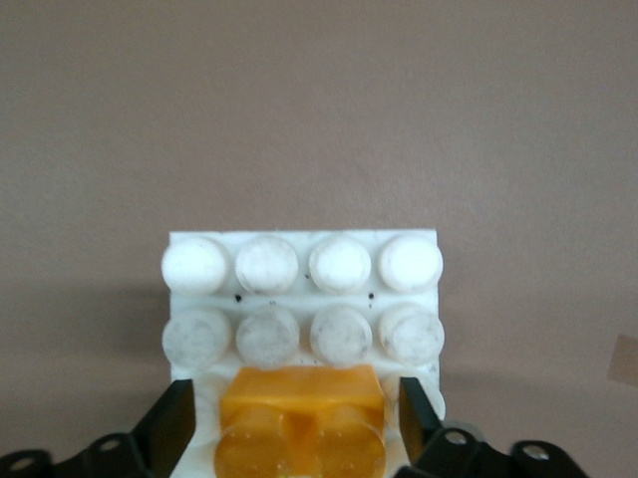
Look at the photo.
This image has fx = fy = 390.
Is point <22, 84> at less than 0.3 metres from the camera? Yes
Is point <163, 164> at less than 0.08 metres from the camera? No
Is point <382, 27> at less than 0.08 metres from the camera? No
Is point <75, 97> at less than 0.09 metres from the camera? No
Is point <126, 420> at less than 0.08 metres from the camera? No
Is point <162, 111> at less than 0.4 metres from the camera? Yes
